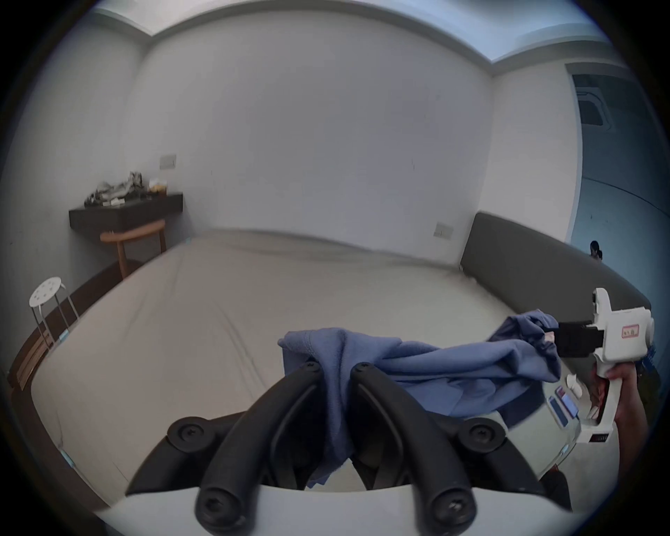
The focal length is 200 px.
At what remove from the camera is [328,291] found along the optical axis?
0.773m

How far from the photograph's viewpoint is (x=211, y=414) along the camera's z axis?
0.260 m

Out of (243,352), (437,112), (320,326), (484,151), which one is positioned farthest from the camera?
(484,151)

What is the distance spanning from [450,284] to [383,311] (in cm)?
64.6

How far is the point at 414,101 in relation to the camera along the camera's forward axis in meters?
0.982

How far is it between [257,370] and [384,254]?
1140 mm

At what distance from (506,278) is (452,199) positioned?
0.714 m

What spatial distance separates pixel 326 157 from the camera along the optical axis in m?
1.142

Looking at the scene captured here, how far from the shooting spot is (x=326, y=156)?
1.139 metres

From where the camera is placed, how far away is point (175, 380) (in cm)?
28.8

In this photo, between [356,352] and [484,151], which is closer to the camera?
[356,352]

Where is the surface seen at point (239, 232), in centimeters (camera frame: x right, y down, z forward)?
(-64.5, -24.2, 121.8)

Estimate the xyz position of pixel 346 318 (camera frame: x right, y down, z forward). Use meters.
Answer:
(0.035, 0.162, 0.631)

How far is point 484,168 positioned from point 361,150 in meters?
1.059

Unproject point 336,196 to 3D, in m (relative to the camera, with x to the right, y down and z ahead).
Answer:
(0.004, -0.480, 1.255)

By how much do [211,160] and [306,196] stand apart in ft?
2.424

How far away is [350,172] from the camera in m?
1.194

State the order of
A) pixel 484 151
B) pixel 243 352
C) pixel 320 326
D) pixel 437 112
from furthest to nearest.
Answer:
1. pixel 484 151
2. pixel 437 112
3. pixel 320 326
4. pixel 243 352

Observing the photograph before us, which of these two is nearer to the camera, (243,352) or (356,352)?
(356,352)

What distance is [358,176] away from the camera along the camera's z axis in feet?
3.960

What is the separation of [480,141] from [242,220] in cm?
195.4

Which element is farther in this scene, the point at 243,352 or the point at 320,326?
the point at 320,326

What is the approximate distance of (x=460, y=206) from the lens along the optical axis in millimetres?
1327
